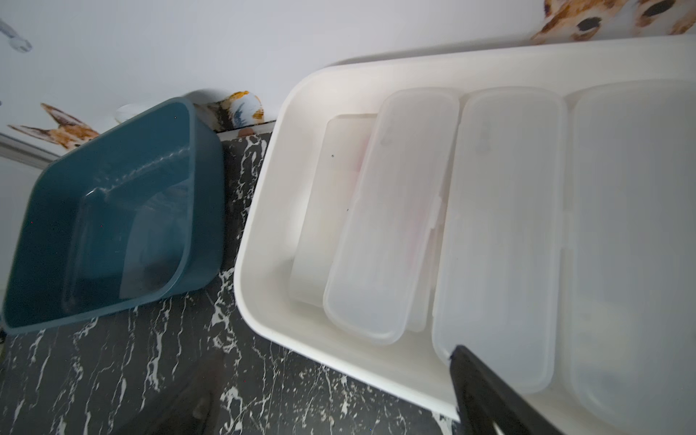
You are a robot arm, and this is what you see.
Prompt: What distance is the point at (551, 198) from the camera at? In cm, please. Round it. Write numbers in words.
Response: eighteen centimetres

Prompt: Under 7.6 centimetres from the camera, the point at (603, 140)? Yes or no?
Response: no

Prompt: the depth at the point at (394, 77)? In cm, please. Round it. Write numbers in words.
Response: twenty-three centimetres

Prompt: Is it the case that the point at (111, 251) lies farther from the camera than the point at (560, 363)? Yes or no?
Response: yes

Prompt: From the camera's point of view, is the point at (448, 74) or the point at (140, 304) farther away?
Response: the point at (140, 304)

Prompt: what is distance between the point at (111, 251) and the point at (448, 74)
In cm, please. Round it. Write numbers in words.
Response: fifty-four centimetres

